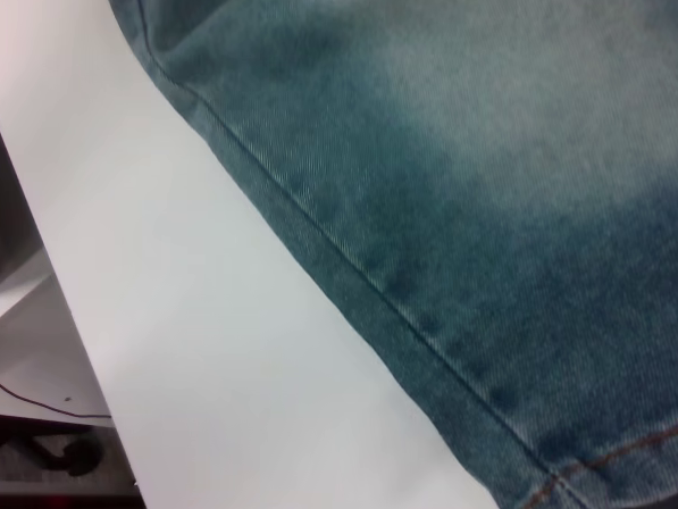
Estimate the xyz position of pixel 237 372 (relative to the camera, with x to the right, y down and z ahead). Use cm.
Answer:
(-3.9, 4.6, 26.8)

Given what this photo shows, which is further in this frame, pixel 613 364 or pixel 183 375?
pixel 183 375

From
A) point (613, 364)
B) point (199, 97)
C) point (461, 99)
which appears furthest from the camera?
point (199, 97)

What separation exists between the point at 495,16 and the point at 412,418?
0.147 m

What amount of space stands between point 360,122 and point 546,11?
7.7cm

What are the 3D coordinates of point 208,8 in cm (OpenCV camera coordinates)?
(-5.9, -11.2, 31.6)

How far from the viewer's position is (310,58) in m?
0.285

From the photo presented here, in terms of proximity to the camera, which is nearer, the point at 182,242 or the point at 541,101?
the point at 541,101

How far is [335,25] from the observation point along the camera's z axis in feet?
0.929

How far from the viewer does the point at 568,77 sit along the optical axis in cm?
23.2

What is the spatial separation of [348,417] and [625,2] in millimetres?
167

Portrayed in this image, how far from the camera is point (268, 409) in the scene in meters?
0.256

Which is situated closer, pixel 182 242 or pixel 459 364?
pixel 459 364

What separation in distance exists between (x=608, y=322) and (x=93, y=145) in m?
0.267

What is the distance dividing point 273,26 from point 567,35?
4.82 inches

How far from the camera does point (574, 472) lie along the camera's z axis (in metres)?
0.196

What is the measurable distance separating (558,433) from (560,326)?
0.031m

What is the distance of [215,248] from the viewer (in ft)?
0.964

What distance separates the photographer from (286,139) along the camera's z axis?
281mm

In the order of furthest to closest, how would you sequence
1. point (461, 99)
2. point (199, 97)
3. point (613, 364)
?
point (199, 97) > point (461, 99) > point (613, 364)

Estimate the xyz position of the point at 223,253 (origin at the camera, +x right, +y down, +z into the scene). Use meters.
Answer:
(-0.049, 0.000, 0.290)

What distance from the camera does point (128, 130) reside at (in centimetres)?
34.6

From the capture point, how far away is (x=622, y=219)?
209 millimetres
